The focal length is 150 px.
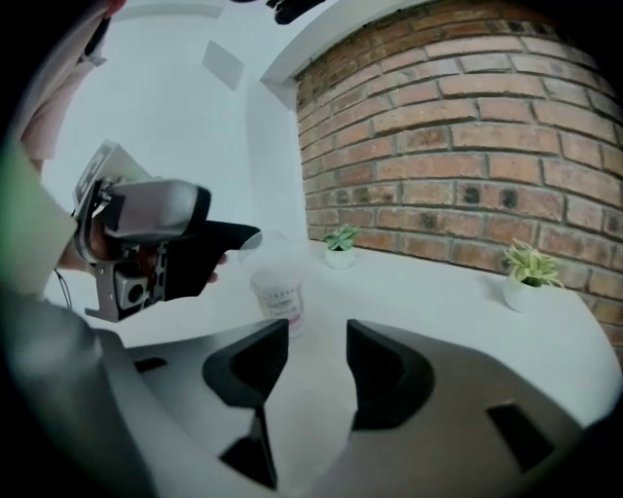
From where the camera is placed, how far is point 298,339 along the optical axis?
14.7 cm

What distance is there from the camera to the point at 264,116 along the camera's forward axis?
0.400 m

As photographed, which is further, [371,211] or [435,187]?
[371,211]

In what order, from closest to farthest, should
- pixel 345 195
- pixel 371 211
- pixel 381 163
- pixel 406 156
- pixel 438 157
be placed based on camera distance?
pixel 438 157
pixel 406 156
pixel 381 163
pixel 371 211
pixel 345 195

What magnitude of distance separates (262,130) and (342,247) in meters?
0.485

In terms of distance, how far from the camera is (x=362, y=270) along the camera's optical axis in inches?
11.20

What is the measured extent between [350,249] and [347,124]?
35.4 cm

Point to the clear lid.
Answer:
(261, 248)

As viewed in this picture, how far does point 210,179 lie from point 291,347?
496mm

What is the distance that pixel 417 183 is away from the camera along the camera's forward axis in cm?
26.1

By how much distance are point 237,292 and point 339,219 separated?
1.117 feet

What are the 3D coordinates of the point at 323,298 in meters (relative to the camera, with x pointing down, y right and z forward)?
(0.079, 0.012, 0.218)

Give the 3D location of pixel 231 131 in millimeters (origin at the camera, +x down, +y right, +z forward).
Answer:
(-380, -279, 372)

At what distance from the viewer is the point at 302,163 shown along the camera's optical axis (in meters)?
0.510

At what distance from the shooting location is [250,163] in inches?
16.33

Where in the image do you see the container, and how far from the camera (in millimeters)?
(277,293), 124 millimeters

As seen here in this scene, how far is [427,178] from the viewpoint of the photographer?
0.242m

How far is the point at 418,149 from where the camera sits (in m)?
0.237

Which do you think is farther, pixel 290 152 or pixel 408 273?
pixel 290 152
